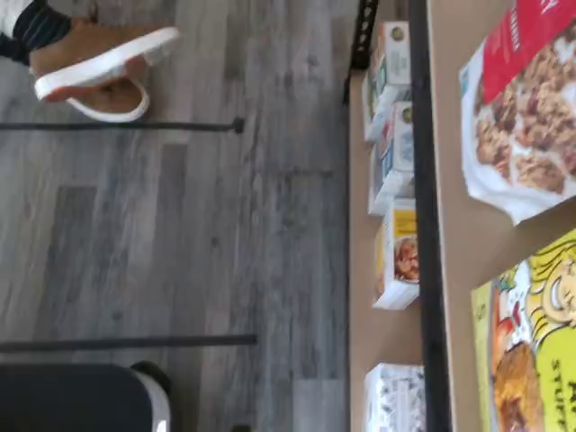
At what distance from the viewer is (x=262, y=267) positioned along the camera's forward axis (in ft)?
3.59

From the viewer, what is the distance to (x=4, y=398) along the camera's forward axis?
0.68 meters

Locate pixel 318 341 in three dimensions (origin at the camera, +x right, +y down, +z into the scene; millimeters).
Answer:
(43, 222, 1042)

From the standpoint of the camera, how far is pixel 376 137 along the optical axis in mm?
1069

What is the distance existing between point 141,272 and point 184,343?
0.17m

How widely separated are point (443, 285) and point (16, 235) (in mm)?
1028

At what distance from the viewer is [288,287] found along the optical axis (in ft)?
3.54

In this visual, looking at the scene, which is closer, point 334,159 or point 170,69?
point 334,159

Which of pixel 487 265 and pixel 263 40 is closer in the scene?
pixel 487 265

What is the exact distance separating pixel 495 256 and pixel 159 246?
87.2cm

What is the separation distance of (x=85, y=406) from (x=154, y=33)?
741mm

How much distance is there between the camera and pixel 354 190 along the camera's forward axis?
1079mm

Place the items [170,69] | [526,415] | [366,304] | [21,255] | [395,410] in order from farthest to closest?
1. [170,69]
2. [21,255]
3. [366,304]
4. [395,410]
5. [526,415]

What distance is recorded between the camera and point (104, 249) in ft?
3.65

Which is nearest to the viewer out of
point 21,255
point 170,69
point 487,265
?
point 487,265

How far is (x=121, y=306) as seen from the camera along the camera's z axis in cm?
106.9

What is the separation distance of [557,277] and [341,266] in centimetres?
86.8

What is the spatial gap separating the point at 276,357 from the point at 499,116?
2.625 ft

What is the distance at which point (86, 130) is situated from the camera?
1.22 m

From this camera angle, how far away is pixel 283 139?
119.7cm

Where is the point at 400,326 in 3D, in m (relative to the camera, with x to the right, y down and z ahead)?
(0.191, 0.182, 0.987)

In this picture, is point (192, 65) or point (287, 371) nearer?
point (287, 371)

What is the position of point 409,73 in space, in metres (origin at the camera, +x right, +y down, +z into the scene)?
(0.190, -0.255, 0.913)
